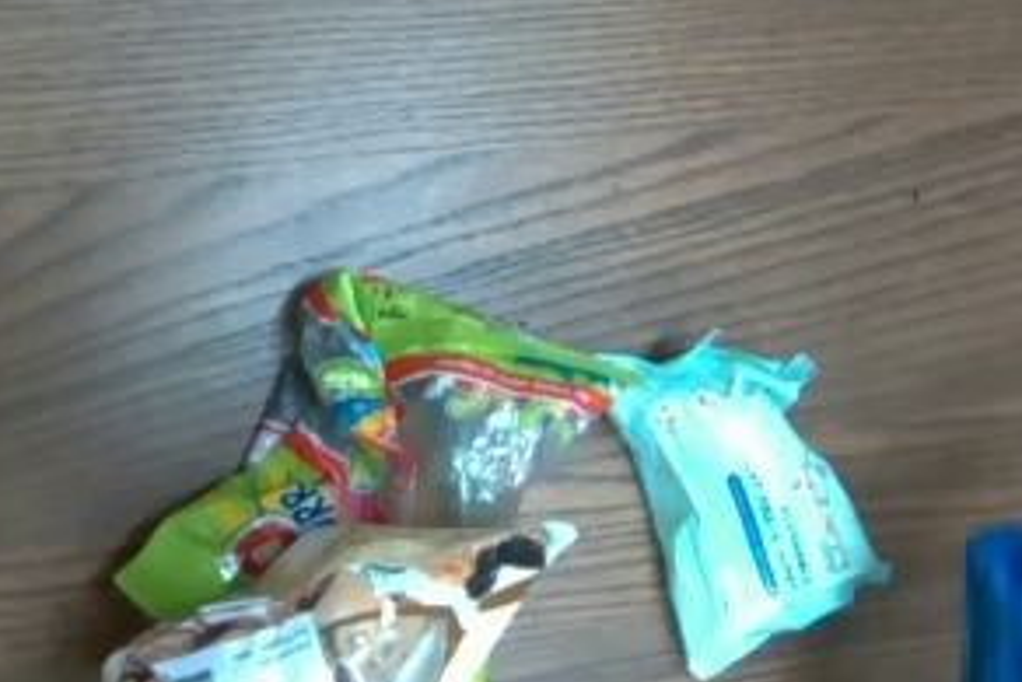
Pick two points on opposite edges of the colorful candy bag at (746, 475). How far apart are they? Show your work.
Physical span ≈ 10.5 cm
Opposite edges: (707, 342), (792, 630)
Span in the image = √((792 − 707)² + (630 − 342)²) = 300 px
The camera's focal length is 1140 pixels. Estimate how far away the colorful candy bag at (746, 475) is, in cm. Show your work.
Distance from the camera = focal length × physical span / span in the image = 1140 × 10.5 / 300 = 39.9 cm
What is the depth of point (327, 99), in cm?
41.4
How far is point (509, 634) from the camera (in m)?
0.418
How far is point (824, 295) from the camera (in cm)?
44.8
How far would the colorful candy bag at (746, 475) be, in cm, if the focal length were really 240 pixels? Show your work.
Distance from the camera = focal length × physical span / span in the image = 240 × 10.5 / 300 = 8.4 cm
